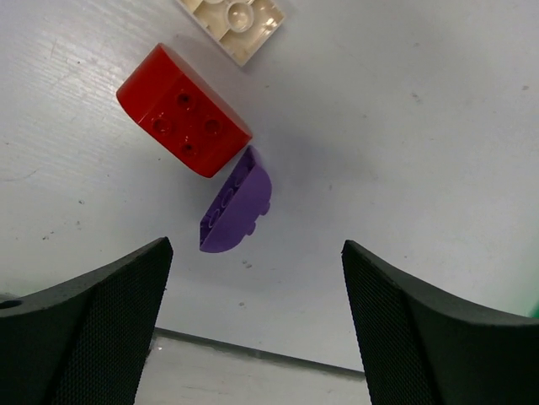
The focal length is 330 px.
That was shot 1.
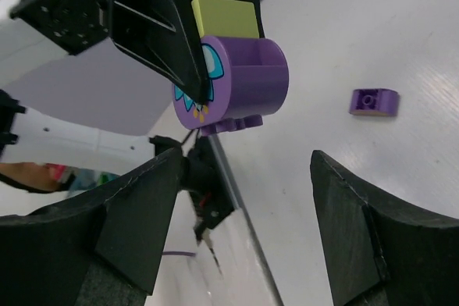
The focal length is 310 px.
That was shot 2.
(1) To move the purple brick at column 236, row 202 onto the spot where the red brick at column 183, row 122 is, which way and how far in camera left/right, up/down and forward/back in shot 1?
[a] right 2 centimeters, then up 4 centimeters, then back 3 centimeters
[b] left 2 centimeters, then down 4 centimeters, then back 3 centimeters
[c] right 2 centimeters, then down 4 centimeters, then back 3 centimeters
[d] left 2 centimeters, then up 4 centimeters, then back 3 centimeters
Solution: d
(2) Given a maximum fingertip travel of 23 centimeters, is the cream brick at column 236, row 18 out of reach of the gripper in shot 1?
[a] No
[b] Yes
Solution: a
